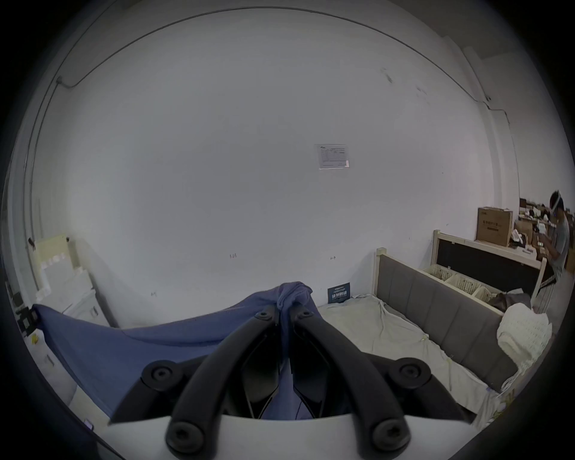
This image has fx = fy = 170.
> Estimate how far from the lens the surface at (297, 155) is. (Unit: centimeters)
Maybe 92.0 cm.
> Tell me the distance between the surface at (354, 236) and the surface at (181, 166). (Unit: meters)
Approximately 1.149 m.
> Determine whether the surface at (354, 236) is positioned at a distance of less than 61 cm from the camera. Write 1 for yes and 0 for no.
0
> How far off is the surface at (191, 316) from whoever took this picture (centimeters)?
Somewhere near 95.1 cm.
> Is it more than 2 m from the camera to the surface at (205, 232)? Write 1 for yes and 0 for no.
0
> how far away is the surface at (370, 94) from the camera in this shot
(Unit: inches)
About 36.3 in from the camera.
